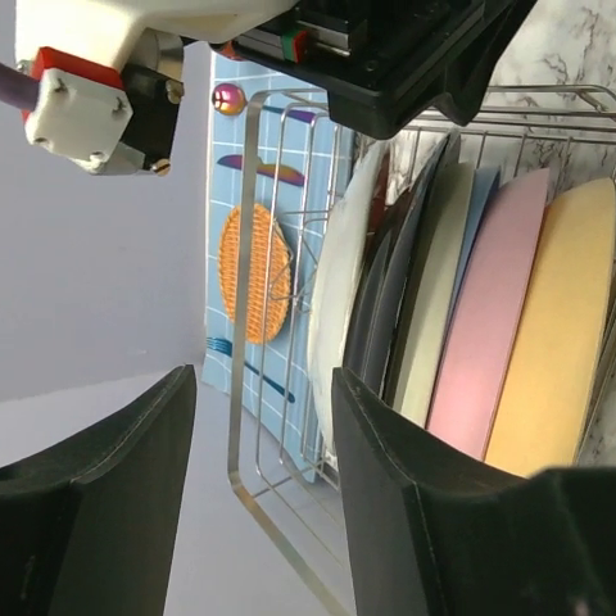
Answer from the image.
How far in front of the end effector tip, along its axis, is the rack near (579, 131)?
20.6 cm
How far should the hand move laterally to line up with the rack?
right: 19.1 cm
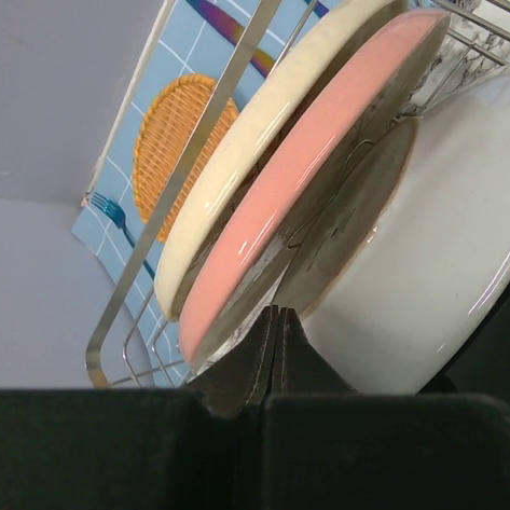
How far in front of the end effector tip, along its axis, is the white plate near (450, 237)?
0.9 cm
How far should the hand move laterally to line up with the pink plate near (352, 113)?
right: 2.2 cm
